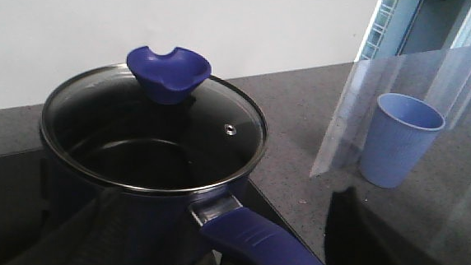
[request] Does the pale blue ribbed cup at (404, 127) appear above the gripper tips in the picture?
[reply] yes
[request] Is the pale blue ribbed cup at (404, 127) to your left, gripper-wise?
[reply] no
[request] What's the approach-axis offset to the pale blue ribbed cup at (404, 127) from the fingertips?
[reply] 12.8 in
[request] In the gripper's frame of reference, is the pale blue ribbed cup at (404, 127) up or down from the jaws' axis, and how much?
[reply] 4.6 in down
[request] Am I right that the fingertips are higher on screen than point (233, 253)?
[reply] yes
